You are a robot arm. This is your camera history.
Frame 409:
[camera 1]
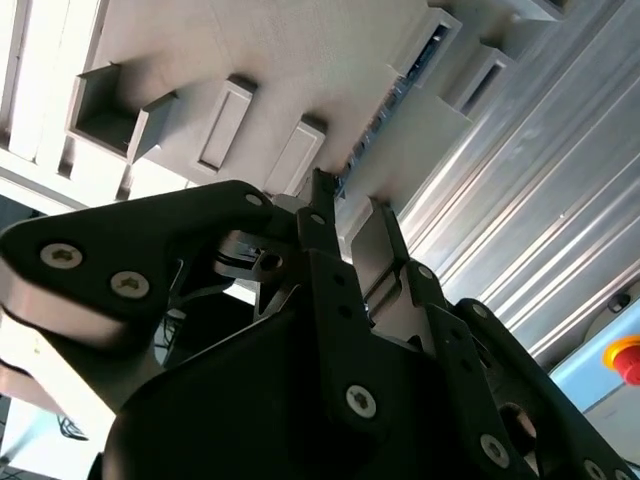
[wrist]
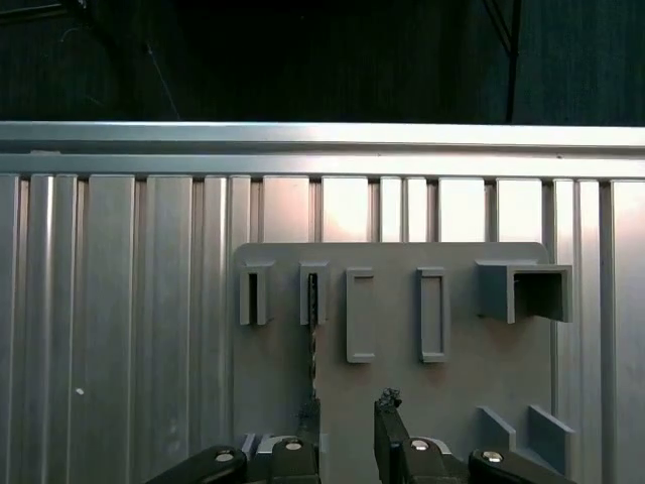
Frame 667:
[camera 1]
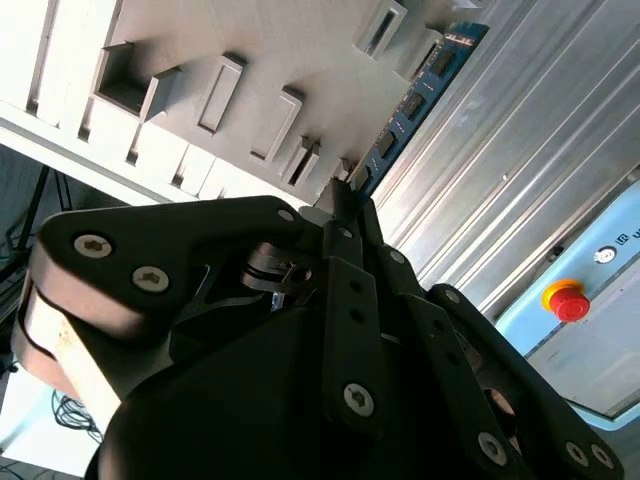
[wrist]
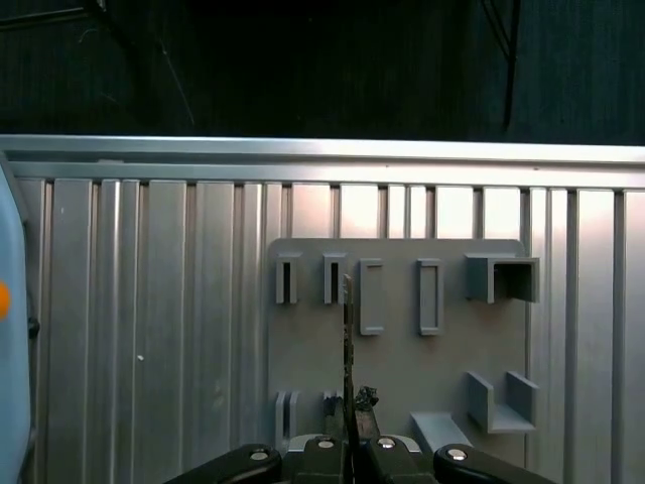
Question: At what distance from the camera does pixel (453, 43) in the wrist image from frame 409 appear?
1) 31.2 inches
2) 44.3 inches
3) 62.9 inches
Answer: 2)

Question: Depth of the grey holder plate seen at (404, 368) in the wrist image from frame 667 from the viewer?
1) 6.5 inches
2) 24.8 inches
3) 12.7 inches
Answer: 3)

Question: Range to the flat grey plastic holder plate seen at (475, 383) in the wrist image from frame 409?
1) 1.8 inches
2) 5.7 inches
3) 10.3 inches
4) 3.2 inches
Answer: 3)

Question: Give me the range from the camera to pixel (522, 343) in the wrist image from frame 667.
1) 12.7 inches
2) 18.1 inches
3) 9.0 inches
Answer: 1)

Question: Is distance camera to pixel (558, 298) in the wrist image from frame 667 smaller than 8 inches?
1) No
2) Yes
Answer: 1)

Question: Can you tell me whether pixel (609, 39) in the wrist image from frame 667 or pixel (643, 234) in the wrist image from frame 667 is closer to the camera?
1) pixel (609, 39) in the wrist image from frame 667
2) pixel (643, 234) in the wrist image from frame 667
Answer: 2)

